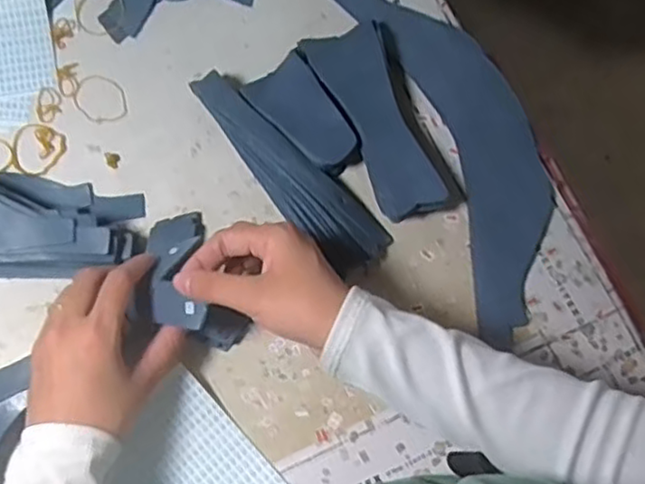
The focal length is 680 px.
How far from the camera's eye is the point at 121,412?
1.279 feet

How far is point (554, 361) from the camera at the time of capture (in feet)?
1.593

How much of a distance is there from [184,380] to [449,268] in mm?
206

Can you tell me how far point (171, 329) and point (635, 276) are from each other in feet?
4.459

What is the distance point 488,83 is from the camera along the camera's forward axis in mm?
530

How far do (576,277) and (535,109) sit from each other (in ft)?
3.846

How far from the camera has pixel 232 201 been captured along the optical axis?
1.656ft

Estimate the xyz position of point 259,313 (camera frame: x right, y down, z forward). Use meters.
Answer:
(-0.036, 0.041, 0.387)

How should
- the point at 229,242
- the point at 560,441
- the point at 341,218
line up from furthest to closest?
the point at 341,218 → the point at 229,242 → the point at 560,441

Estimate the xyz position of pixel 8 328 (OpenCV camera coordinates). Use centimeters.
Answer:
(-22.1, 6.1, 46.6)

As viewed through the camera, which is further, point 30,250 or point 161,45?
point 161,45

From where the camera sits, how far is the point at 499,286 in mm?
496

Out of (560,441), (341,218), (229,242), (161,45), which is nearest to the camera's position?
(560,441)

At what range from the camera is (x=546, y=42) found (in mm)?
1589

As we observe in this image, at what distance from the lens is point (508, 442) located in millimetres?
369

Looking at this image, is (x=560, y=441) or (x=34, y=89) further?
(x=34, y=89)

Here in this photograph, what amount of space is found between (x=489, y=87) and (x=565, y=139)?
44.85 inches

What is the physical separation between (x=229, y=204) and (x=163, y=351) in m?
0.131

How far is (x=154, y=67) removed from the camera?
53.2 cm

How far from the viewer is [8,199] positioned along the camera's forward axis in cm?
44.6

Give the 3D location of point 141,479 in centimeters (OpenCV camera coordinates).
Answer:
(-11.8, 15.5, 43.7)

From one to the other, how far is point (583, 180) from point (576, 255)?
3.723ft
